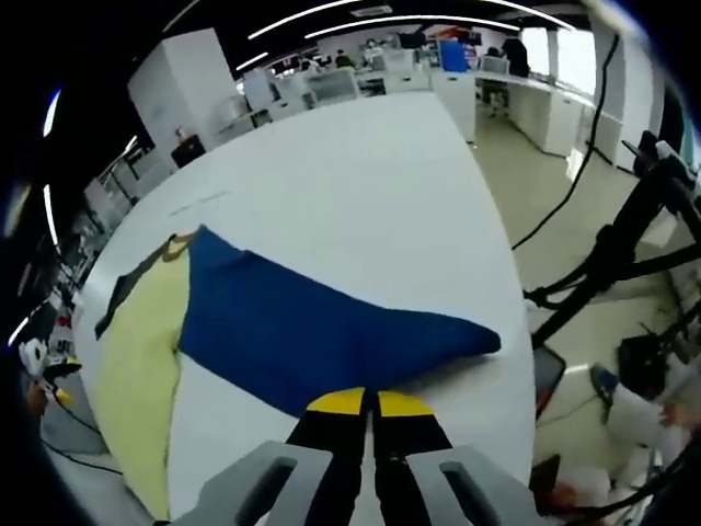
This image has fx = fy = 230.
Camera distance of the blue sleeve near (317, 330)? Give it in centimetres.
16.9 cm.
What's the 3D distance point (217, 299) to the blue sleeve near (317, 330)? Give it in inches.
5.1 in.
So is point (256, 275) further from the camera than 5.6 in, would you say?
Yes.
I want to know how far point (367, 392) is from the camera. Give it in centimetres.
11.3 cm.
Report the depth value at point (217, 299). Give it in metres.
0.213 m.
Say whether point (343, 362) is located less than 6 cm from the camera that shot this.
No.
